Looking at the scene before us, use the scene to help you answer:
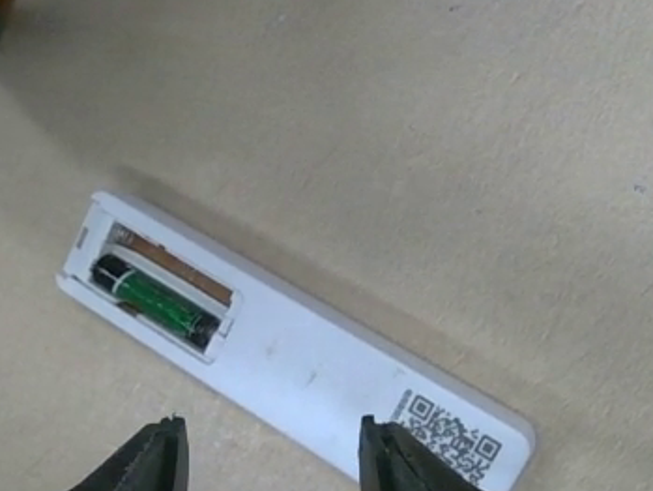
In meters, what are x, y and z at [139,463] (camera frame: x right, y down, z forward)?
(-0.026, 0.030, 0.109)

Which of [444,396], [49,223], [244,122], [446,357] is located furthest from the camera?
[49,223]

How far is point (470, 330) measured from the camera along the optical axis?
23.1 cm

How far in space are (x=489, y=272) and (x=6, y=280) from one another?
16.8cm

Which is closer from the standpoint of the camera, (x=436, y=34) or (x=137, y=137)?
(x=436, y=34)

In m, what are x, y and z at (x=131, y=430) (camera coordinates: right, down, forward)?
(-0.065, 0.061, 0.266)

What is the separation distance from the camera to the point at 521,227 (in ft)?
0.747

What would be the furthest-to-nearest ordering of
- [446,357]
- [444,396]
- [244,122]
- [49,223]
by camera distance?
[49,223] > [244,122] > [446,357] > [444,396]

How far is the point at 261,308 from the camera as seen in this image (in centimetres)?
22.9

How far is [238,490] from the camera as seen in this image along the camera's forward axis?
0.253m

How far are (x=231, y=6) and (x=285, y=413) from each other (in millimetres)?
127

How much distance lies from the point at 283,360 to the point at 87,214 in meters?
0.094

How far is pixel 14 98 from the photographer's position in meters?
0.284

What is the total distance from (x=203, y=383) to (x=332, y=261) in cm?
5.8

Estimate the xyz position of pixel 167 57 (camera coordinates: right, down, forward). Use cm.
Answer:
(-5.2, -6.1, 26.5)

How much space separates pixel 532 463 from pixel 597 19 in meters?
0.121

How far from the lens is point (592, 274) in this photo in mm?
222

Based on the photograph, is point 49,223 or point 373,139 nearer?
point 373,139

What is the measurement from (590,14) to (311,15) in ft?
0.262

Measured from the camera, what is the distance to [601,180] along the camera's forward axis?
0.727 feet

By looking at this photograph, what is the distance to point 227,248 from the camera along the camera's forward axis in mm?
246

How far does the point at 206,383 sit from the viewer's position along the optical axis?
0.234m

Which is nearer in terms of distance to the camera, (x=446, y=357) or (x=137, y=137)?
(x=446, y=357)
